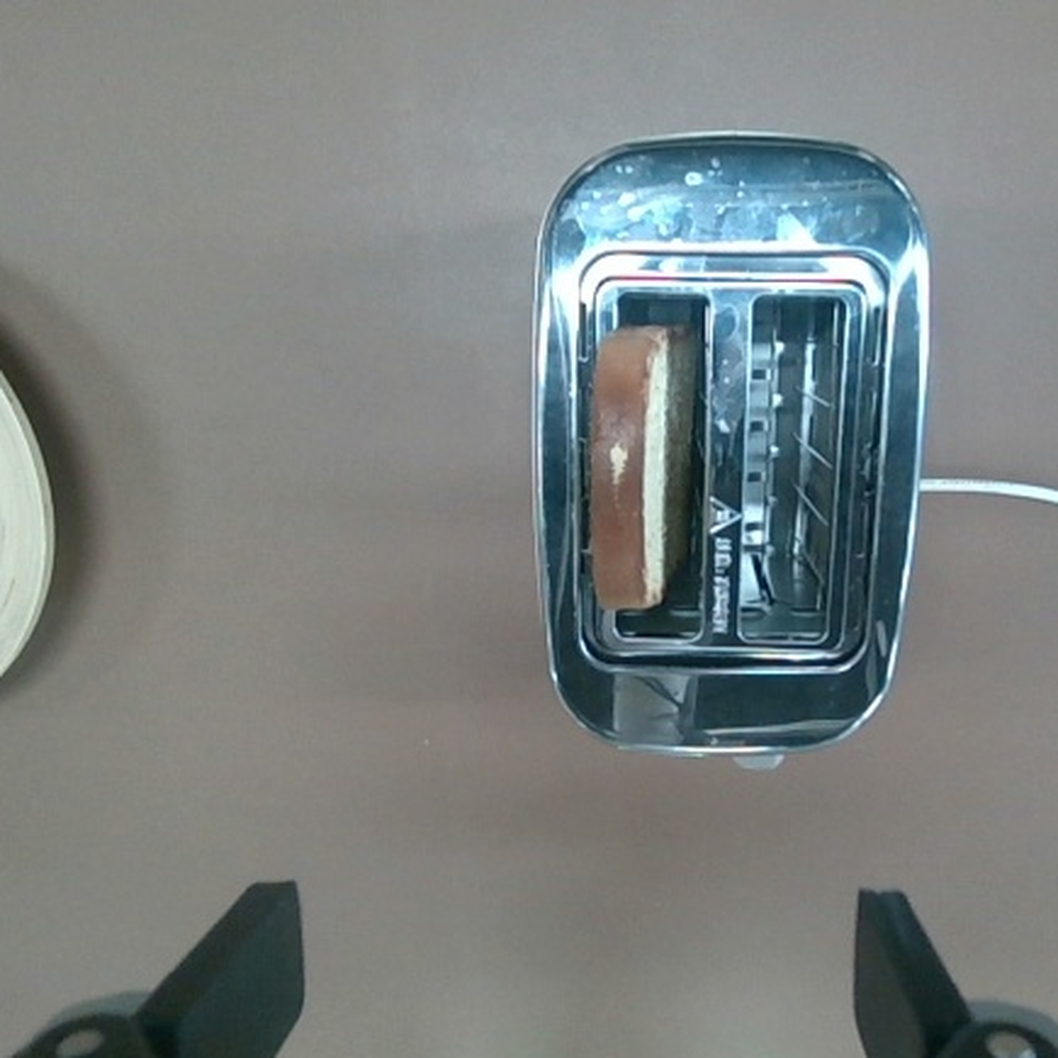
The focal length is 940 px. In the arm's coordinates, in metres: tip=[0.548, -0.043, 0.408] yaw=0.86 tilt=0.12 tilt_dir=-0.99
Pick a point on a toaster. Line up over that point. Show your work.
Toaster: pixel (730, 222)
Spot straight below the gripper: (633, 609)
Gap right in the image ≈ 0.037 m
Gap up in the image ≈ 0.141 m
Image right, in the arm's axes = (cos(yaw), sin(yaw)) = (cos(0.86), sin(0.86)) = (0.652, 0.758)
Image up, in the arm's axes = (-sin(yaw), cos(yaw)) = (-0.758, 0.652)
Move = gap right × image right + gap up × image up = 0.037 × (0.652, 0.758) + 0.141 × (-0.758, 0.652) = (-0.083, 0.120) m
New position = tip + move = (0.548, -0.043) + (-0.083, 0.120) = (0.465, 0.077) m
Length of the move = √((-0.083)² + 0.120²) = 0.146 m
Lined up before the move (within 0.02 m)? 0.146 ≥ 0.02, so no
